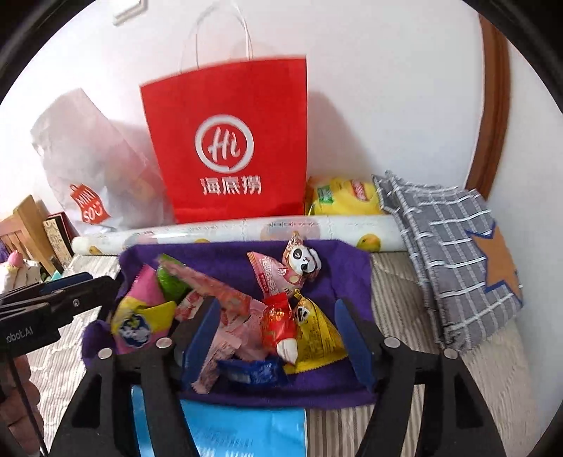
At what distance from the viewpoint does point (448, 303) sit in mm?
194

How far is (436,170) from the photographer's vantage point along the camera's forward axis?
0.390m

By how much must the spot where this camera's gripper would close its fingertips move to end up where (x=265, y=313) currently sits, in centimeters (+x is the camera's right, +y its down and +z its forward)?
(-1.3, 3.0, 7.1)

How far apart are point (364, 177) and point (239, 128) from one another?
11.43 inches

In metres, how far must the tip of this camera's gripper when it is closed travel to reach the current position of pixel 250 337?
0.100

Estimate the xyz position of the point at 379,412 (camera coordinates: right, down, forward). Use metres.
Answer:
(0.029, 0.048, 0.043)

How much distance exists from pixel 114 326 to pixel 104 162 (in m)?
0.251

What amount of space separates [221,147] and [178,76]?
122mm

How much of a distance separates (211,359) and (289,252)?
0.477ft

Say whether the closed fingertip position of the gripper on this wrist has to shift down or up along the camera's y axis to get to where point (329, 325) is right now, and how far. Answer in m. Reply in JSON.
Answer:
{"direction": "down", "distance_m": 0.043}

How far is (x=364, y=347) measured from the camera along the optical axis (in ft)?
0.241

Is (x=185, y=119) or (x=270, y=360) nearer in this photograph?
(x=270, y=360)

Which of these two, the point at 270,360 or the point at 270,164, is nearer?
the point at 270,360

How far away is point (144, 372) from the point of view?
5.4 centimetres

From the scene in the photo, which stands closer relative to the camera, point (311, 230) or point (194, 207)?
point (311, 230)

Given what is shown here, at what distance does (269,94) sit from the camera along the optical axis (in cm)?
21.3

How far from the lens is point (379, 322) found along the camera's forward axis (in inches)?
9.31

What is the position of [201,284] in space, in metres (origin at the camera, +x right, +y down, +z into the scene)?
(-0.084, 0.044, 0.225)

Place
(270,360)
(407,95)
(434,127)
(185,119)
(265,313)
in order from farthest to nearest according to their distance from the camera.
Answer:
(434,127), (407,95), (185,119), (265,313), (270,360)

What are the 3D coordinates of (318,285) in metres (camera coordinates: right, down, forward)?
(0.053, 0.054, 0.273)

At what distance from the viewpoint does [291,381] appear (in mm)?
188

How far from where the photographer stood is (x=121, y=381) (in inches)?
2.10

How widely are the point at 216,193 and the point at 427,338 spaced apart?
14.37 inches

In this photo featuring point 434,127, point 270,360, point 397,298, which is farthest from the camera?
point 434,127

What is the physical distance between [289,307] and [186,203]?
0.834ft

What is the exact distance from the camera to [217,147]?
0.268m

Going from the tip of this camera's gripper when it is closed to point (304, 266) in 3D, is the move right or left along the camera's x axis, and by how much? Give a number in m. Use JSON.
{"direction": "right", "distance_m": 0.028}
